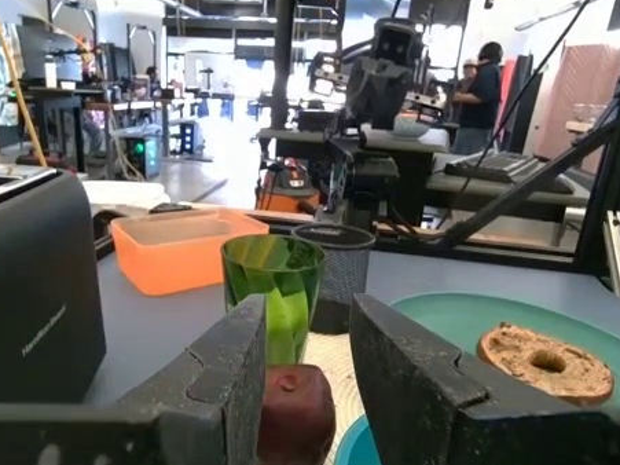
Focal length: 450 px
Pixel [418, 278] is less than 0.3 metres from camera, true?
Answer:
No
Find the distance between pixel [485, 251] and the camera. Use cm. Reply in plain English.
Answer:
The camera sees pixel [485, 251] at a depth of 74.8 centimetres.
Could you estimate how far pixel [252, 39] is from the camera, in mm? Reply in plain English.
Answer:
Pixel [252, 39] is at a depth of 5011 millimetres.
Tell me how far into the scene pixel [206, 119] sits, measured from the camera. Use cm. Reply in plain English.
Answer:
Along the camera's viewing axis, pixel [206, 119] is 528.6 centimetres out.
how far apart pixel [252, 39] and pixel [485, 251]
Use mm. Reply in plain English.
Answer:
The real-world distance between pixel [252, 39] and pixel [485, 251] is approximately 4894 millimetres.
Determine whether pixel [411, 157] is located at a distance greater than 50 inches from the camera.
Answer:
No
